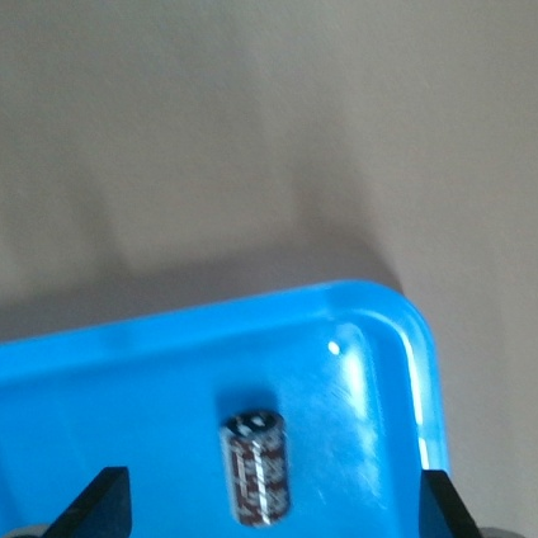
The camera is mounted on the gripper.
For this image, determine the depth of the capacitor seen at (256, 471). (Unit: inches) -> 9 in.
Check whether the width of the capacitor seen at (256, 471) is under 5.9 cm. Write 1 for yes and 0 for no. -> 1
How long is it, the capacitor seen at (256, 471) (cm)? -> 5 cm.
